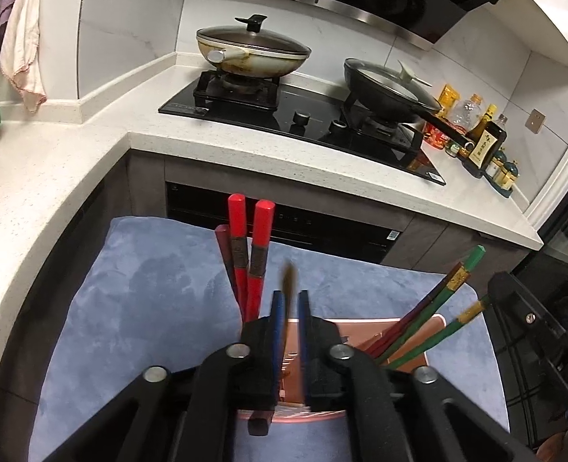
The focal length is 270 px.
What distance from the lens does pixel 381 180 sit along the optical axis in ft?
1.842

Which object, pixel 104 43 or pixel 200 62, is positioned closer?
pixel 104 43

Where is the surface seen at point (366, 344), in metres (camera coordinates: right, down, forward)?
(0.075, 0.104, 0.225)

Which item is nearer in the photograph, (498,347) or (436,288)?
(436,288)

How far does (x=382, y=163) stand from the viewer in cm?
62.2

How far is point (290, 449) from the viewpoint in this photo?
22.7cm

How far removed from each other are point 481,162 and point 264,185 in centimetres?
80.8

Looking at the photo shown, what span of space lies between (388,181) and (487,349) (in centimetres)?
41.9

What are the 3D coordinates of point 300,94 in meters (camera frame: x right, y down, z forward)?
(0.055, -0.470, 0.850)

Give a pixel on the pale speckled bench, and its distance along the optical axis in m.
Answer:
(245, 147), 0.508 m

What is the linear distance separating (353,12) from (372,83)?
35.3 cm

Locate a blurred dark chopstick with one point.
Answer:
(289, 282)

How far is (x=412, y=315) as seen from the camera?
196 millimetres

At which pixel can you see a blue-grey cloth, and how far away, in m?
[148, 285], 0.322 m

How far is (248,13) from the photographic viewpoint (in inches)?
28.83

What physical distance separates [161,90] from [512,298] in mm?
817

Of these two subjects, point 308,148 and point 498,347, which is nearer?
point 308,148

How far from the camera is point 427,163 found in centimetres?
70.5

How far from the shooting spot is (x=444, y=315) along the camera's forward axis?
1.332 ft

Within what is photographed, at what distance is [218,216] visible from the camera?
63.3 cm
